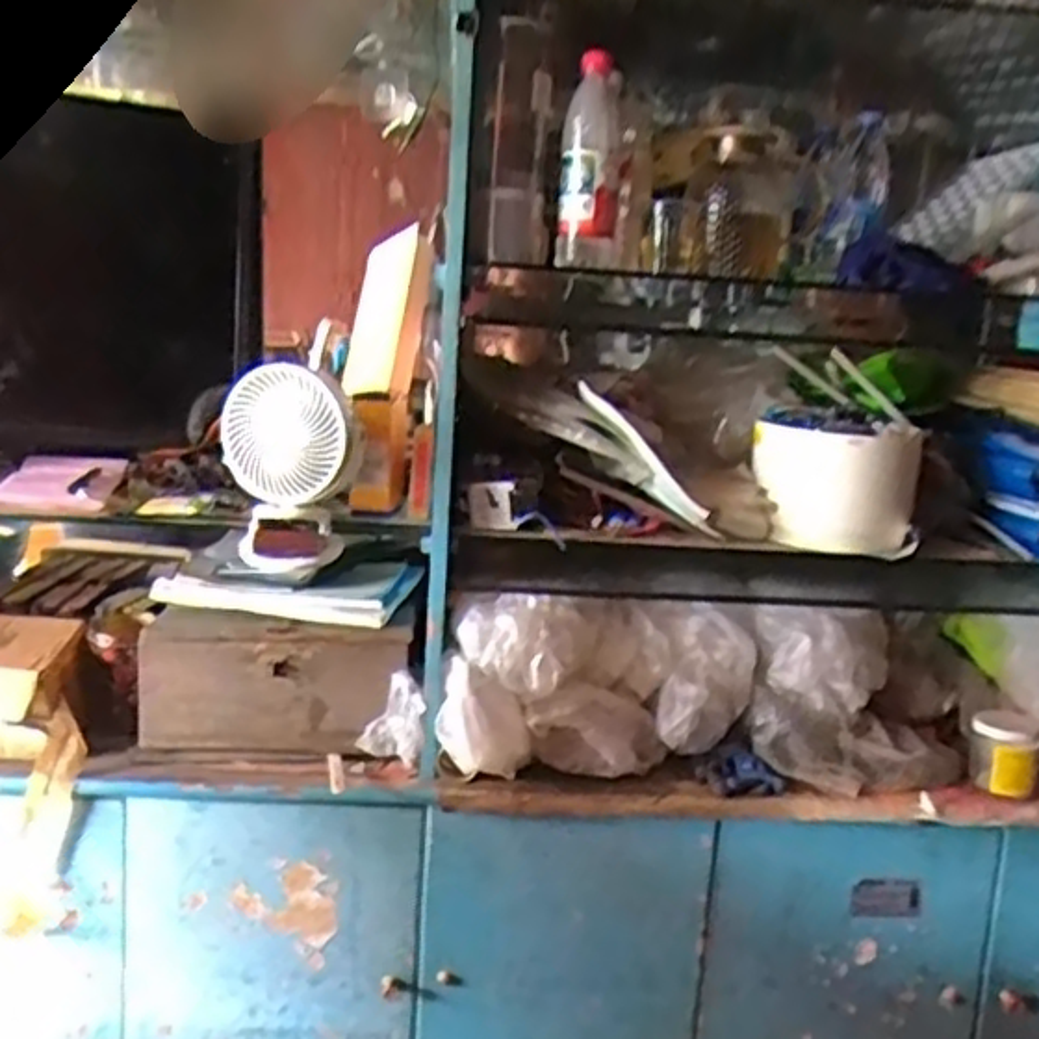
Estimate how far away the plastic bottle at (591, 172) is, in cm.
113.0
